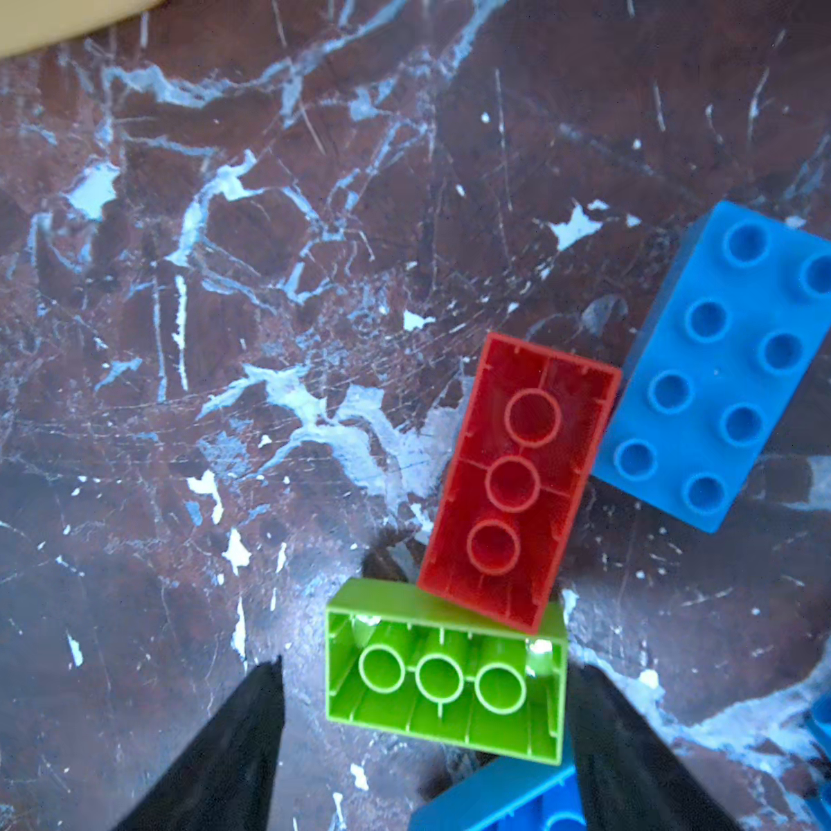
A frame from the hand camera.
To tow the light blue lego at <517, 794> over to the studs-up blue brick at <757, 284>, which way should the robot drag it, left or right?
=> Right
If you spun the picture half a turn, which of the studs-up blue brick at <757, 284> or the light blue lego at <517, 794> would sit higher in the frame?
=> The light blue lego
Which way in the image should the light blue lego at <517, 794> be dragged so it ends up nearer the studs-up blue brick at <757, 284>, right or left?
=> Right
